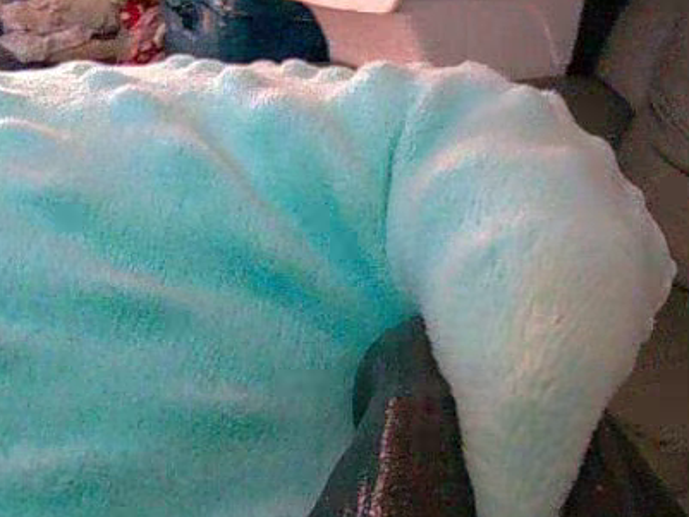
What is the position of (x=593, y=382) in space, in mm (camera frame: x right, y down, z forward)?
(23, 11, 62)

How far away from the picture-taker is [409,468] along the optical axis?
0.199 feet

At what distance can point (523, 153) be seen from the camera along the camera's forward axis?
0.280ft

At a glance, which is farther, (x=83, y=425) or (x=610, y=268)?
(x=83, y=425)

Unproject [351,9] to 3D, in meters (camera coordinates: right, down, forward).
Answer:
(0.011, -0.385, 1.126)

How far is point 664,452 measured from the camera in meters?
0.70

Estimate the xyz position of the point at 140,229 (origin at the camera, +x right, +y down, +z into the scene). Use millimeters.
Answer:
(-30, -4, 108)

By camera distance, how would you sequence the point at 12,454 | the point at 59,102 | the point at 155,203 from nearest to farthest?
the point at 12,454
the point at 155,203
the point at 59,102

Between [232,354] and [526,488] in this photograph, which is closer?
[526,488]

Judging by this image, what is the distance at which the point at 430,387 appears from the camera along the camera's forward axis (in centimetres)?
6.8

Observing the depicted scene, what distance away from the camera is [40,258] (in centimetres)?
10.3

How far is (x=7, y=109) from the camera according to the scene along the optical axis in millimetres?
134

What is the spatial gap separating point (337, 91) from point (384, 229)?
0.03 metres

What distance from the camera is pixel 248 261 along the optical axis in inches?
4.23

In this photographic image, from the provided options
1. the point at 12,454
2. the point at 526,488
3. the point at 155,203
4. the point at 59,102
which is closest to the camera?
the point at 526,488

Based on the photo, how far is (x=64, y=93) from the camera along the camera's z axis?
139mm

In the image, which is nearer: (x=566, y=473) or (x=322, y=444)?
(x=566, y=473)

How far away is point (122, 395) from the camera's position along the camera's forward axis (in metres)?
0.09

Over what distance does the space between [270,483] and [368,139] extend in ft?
0.17

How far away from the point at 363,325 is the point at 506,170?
0.04m

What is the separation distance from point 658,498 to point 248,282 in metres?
0.07

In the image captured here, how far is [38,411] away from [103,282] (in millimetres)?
20

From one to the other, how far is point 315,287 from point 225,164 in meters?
0.03
